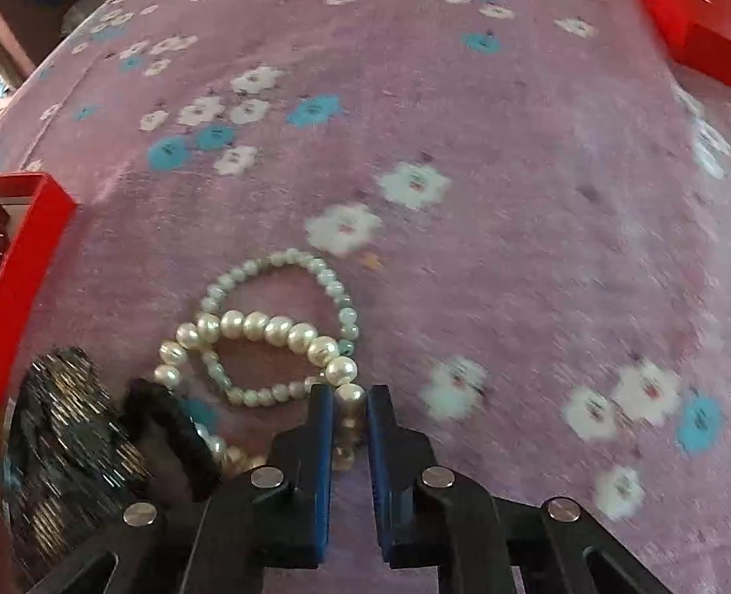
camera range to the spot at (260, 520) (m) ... 0.068
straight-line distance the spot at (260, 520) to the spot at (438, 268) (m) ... 0.103
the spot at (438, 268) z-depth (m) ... 0.144
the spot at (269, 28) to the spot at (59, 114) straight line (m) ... 0.182
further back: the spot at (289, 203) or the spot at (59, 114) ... spot at (59, 114)
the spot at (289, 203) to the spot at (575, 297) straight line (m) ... 0.117
